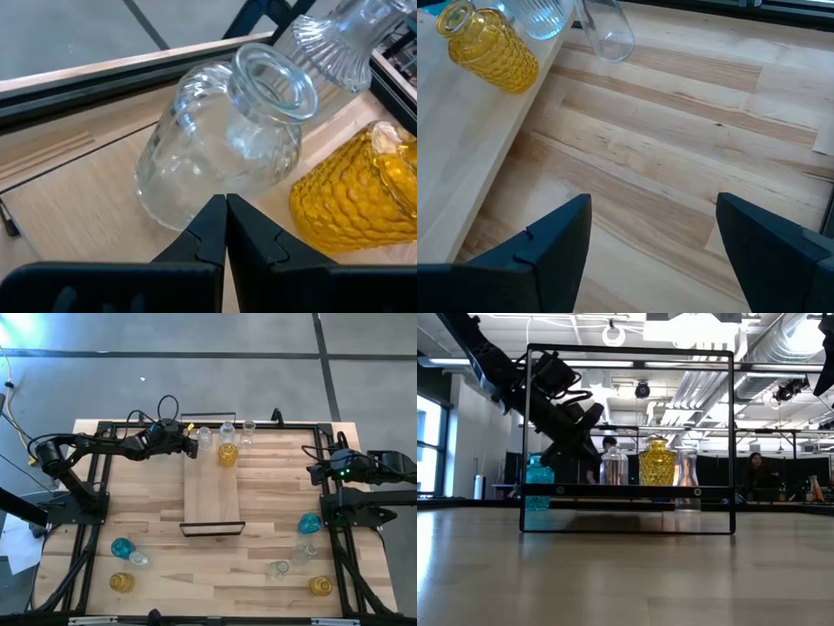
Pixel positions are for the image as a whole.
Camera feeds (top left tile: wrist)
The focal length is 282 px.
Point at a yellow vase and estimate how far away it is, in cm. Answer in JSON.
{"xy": [374, 196], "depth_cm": 14.9}
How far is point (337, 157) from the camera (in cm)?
17.7
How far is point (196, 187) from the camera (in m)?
0.130
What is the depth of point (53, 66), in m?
1.262
